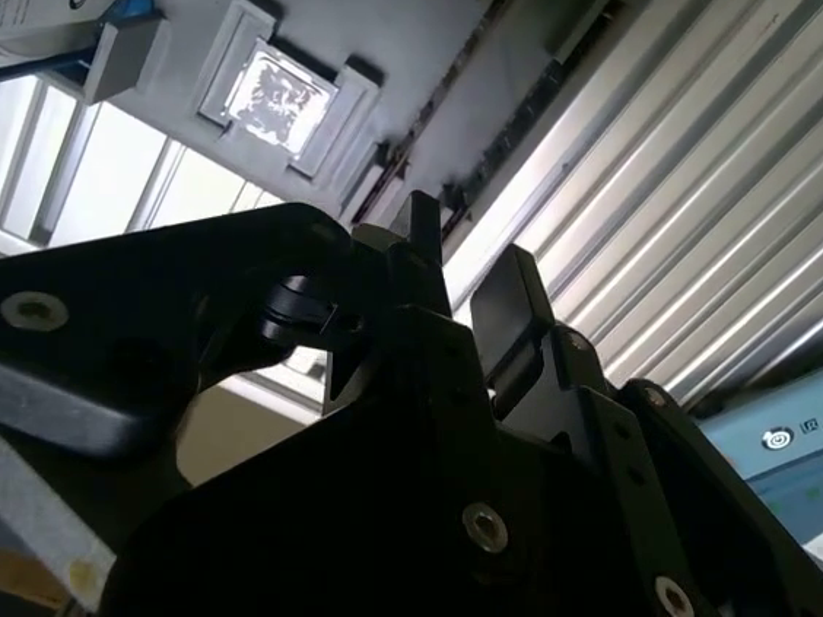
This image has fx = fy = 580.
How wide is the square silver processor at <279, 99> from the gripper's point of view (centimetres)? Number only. 3.6
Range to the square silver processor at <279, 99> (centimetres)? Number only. 23.8
